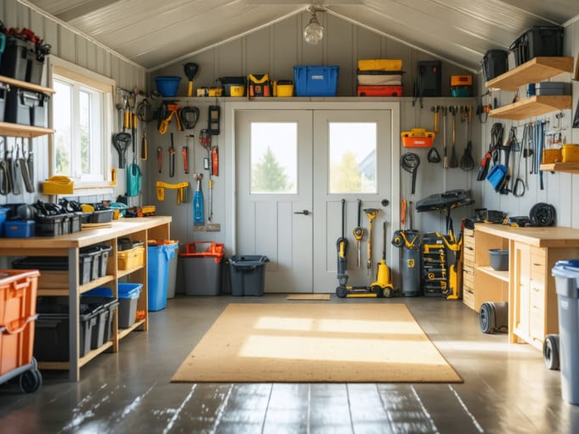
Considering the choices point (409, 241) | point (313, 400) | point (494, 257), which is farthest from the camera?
point (409, 241)

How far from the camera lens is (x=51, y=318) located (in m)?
4.99

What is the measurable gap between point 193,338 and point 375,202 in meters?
3.42

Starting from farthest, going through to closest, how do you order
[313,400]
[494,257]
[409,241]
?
[409,241] > [494,257] > [313,400]

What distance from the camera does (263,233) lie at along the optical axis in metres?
8.94

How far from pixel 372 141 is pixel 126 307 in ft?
13.3

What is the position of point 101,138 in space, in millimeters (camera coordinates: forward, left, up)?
(7532, 1941, 815)

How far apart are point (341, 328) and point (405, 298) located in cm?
200

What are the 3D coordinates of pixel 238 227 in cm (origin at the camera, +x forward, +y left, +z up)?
(896, 62, -13)

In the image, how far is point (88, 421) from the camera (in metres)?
4.05

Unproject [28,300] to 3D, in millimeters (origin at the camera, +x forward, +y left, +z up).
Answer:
(4602, 1638, -522)

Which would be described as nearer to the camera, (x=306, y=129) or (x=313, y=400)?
(x=313, y=400)

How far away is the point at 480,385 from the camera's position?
15.5ft

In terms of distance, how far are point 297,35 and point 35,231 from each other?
16.2 feet

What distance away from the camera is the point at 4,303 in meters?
4.30

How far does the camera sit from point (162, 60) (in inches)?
347

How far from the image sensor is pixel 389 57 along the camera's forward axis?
29.4ft

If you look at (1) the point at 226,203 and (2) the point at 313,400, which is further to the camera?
(1) the point at 226,203

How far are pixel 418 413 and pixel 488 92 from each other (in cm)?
518

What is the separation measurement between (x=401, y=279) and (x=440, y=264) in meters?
0.58

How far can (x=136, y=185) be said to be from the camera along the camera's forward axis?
27.4 feet

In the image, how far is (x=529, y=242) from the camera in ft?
17.4

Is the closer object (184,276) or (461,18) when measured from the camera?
(461,18)
